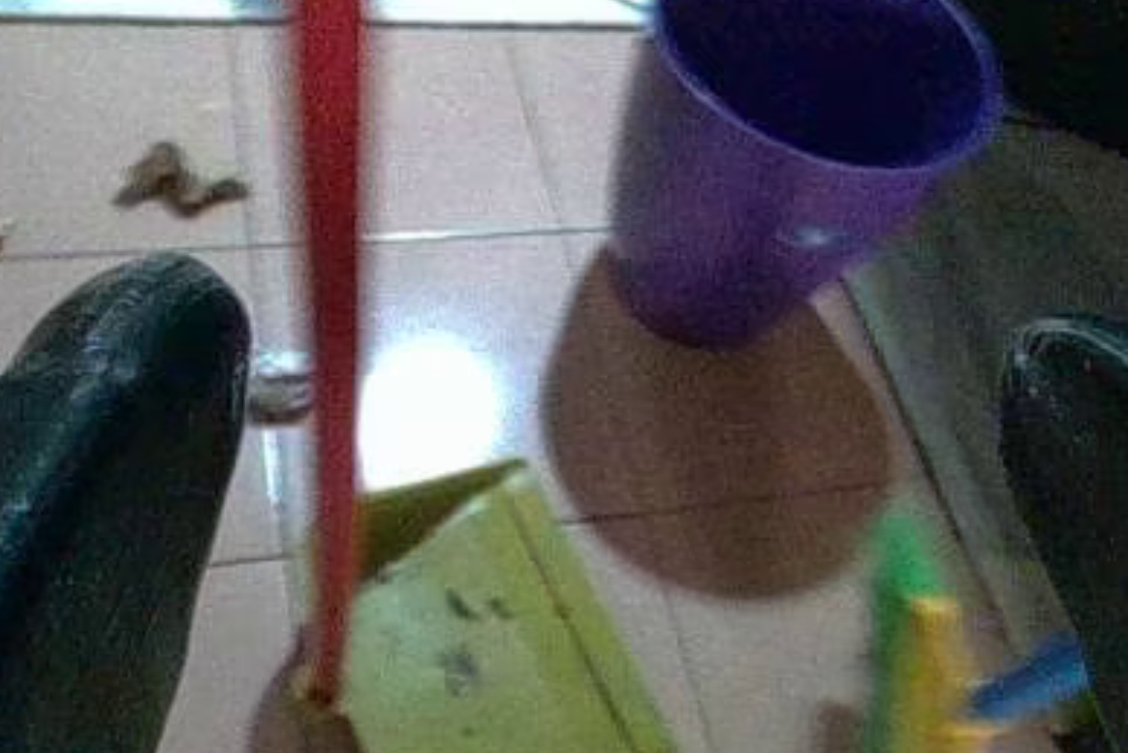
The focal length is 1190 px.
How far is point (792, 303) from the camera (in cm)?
98.4
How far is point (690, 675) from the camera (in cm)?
89.2
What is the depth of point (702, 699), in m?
0.88
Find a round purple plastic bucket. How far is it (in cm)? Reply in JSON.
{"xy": [754, 167], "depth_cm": 82.5}
